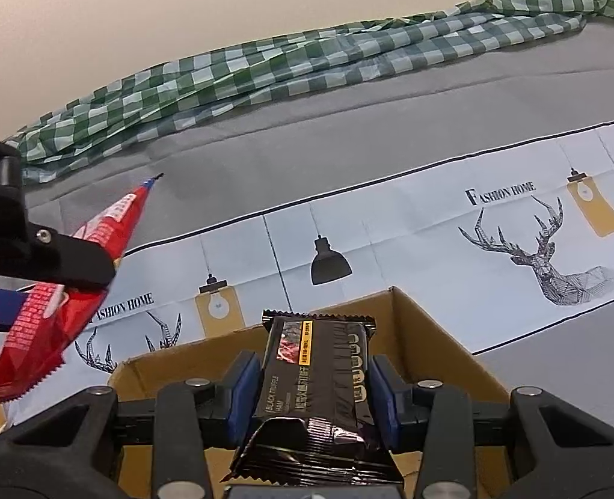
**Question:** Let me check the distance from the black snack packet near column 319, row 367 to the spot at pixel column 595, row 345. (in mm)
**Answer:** They're about 446 millimetres apart.

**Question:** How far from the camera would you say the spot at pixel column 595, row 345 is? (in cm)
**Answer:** Roughly 42.5 centimetres.

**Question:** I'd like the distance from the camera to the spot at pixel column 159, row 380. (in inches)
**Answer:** Maybe 16.5 inches.

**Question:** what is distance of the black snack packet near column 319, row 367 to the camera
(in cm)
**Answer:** About 12.8 centimetres from the camera.

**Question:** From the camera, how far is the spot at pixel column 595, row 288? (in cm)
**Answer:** 53.2 centimetres, roughly.

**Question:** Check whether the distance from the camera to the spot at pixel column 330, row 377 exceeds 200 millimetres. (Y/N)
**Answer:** N.

